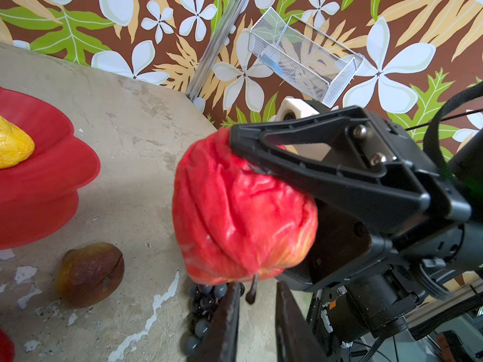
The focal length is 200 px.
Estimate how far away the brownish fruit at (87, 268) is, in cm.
17.5
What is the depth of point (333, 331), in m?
0.363
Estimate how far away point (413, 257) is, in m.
0.121
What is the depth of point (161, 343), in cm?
21.4
